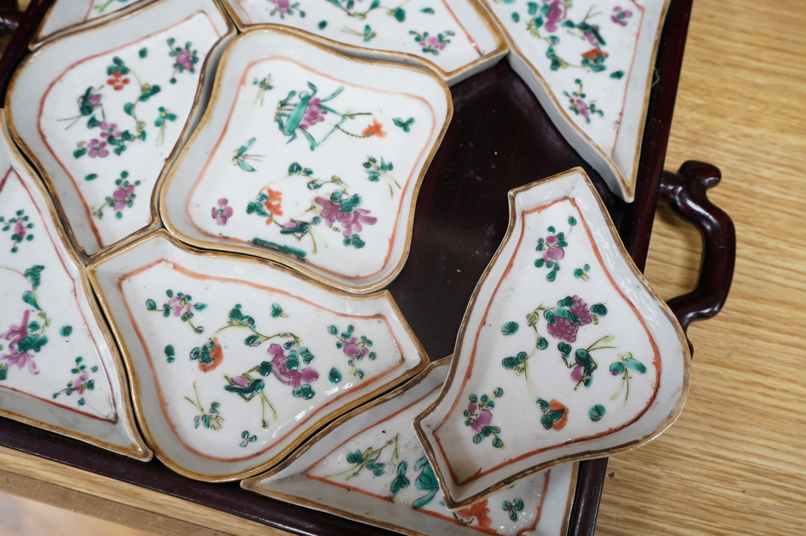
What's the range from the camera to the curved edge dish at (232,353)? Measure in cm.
28 centimeters.
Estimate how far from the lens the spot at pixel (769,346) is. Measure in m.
0.35 meters.
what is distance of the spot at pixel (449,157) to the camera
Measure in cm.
30 centimeters.
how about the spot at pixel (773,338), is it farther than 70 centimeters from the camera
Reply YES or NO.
NO.
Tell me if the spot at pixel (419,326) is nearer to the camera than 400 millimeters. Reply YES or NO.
YES.
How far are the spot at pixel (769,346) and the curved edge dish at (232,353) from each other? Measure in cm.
29 centimeters.
